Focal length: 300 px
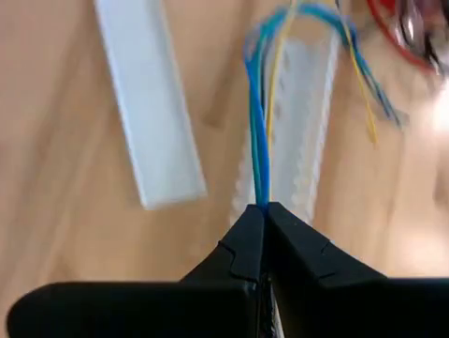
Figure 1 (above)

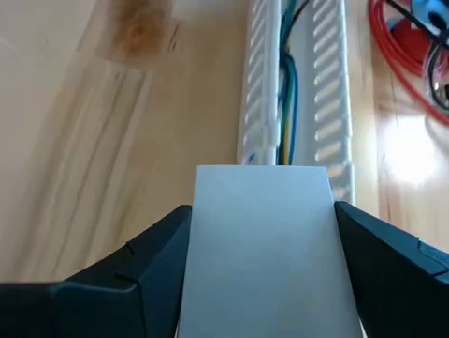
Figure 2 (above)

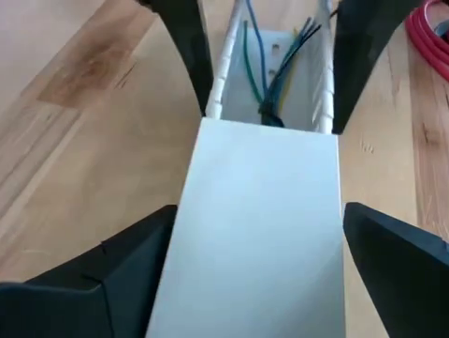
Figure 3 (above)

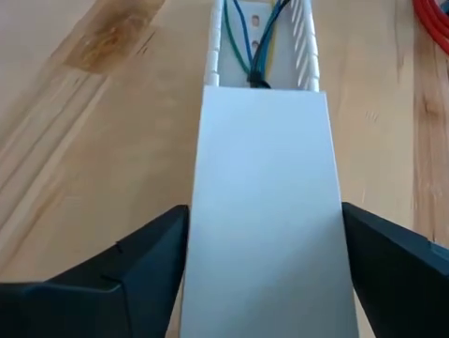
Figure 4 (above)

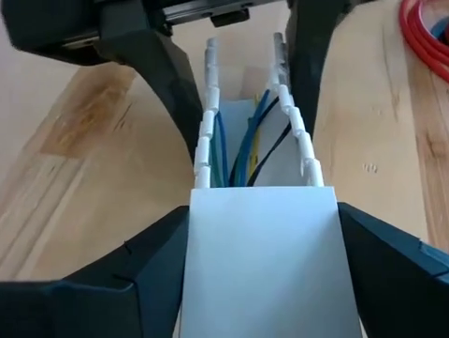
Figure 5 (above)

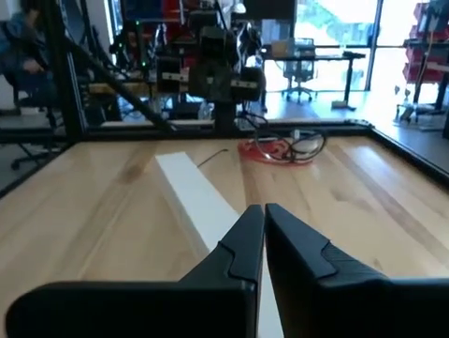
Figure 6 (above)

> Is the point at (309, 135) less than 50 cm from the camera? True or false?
False.
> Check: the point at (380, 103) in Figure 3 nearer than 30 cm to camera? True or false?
True.
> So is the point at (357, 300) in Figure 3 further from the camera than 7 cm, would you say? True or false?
True.
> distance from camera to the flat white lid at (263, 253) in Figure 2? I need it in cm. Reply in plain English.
Around 9.1 cm.
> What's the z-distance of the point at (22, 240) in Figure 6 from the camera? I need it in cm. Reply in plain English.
Somewhere near 42.0 cm.
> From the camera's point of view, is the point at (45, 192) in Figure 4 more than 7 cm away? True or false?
True.
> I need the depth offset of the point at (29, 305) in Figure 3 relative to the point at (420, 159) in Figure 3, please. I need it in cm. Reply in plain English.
I'd say -11.9 cm.
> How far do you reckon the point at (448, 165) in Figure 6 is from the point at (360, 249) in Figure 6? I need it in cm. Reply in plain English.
Around 282.9 cm.
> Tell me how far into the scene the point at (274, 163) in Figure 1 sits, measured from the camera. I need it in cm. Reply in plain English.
It's roughly 26.9 cm from the lens.
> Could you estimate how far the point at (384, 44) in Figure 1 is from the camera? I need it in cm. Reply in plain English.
It's 30.7 cm away.
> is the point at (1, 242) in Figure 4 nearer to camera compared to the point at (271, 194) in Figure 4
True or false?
False.
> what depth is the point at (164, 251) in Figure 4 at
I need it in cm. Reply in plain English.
About 7.8 cm from the camera.
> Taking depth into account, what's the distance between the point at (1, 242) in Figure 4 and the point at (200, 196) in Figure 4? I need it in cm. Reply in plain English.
It comes to 10.9 cm.
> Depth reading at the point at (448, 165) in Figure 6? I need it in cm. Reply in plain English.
About 254.0 cm.
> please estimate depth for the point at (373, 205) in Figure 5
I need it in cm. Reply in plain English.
Around 14.8 cm.
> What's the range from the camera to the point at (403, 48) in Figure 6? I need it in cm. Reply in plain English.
Roughly 378.5 cm from the viewpoint.
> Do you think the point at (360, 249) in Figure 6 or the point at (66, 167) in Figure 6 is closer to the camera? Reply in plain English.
The point at (360, 249) in Figure 6.
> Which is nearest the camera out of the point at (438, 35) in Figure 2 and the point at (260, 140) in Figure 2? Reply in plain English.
The point at (260, 140) in Figure 2, I think.
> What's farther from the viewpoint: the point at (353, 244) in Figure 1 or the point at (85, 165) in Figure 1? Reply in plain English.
The point at (353, 244) in Figure 1, it's more distant.
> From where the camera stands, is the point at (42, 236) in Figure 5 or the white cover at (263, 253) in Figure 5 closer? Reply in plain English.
Should be the white cover at (263, 253) in Figure 5.
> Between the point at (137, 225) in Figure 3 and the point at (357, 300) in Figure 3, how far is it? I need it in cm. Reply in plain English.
My estimate is 9.9 cm.
